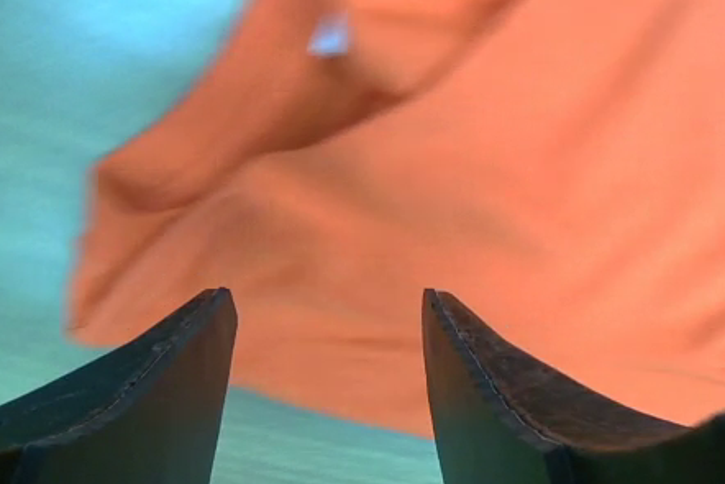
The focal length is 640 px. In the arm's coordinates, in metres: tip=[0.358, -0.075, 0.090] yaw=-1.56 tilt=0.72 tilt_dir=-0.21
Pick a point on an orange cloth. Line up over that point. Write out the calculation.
Orange cloth: pixel (589, 123)
Spot straight below the gripper: (294, 237)
Offset right in the picture ~ 0.108 m
Offset up in the picture ~ 0.038 m
Picture right, in the arm's axes = (cos(yaw), sin(yaw)) = (cos(-1.56), sin(-1.56)) = (0.011, -1.000)
Picture up, in the arm's axes = (-sin(yaw), cos(yaw)) = (1.000, 0.011)
Move = offset right * picture right + offset up * picture up = 0.108 * (0.011, -1.000) + 0.038 * (1.000, 0.011) = (0.039, -0.108) m
Goal = tip + move = (0.358, -0.075) + (0.039, -0.108) = (0.397, -0.183) m
Length of the move = sqrt(0.039**2 + (-0.108)**2) = 0.115 m
Already lined up (within 0.02 m)? 0.115 >= 0.02, so no
